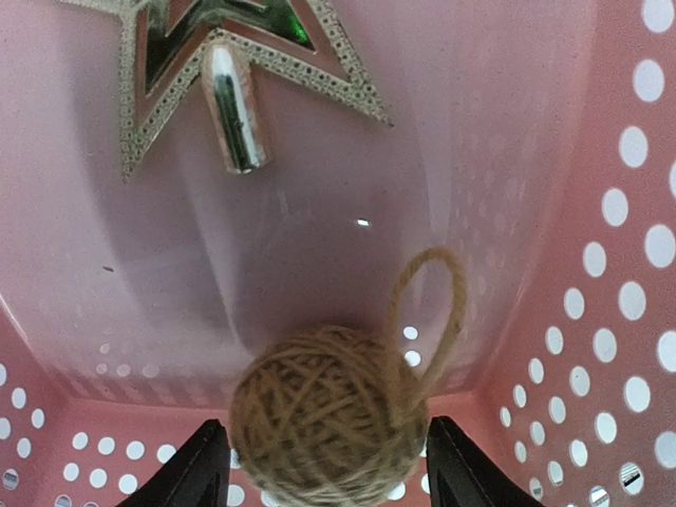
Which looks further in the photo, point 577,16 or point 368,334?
point 368,334

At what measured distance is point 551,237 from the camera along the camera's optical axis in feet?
0.296

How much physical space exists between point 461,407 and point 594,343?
7.5 centimetres

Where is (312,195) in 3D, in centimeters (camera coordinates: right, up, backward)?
(-0.4, 1.3, -8.3)

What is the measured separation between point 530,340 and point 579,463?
0.043 m

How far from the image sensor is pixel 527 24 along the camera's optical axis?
2.38 inches

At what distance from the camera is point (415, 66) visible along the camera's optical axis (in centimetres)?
6.7

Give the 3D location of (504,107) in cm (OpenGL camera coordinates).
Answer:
(4.0, 3.4, -7.2)

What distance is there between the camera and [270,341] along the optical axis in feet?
0.367

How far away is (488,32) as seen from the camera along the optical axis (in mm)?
62

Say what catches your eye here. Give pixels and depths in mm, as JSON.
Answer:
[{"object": "shiny star", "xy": [238, 79], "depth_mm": 63}, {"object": "twine ball", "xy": [318, 424], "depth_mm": 84}]

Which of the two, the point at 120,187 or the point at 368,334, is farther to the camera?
the point at 368,334

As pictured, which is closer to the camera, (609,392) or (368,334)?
(609,392)

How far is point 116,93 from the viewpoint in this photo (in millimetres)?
65

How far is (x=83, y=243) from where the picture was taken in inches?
3.41

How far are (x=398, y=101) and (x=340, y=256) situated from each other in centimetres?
4.1

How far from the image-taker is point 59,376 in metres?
0.123

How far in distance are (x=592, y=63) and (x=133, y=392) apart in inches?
7.42
